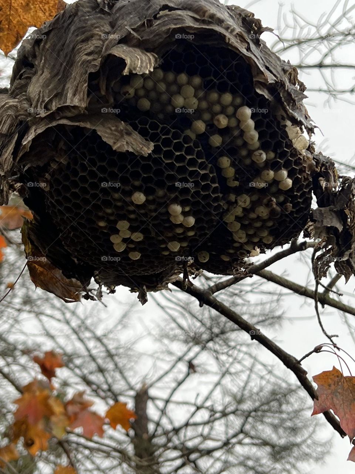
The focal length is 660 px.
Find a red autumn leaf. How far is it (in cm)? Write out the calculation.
Pixel: (33, 406)
Endpoints: (13, 416), (48, 399)
Size in the image = √((48 - 13)² + (416 - 399)²) = 39 px
True size ≈ 6.4 cm
Depth = focal length × true size / size in the image = 660 × 6.4 / 39 = 108.3 cm
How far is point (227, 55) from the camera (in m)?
0.688
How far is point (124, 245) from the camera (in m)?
0.753
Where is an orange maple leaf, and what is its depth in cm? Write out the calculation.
Pixel: (31, 435)
Endpoints: (13, 424), (47, 446)
Size in the image = √((47 - 13)² + (446 - 424)²) = 40 px
True size ≈ 6.6 cm
Depth = focal length × true size / size in the image = 660 × 6.6 / 40 = 108.9 cm
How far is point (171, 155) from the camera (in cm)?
70.6
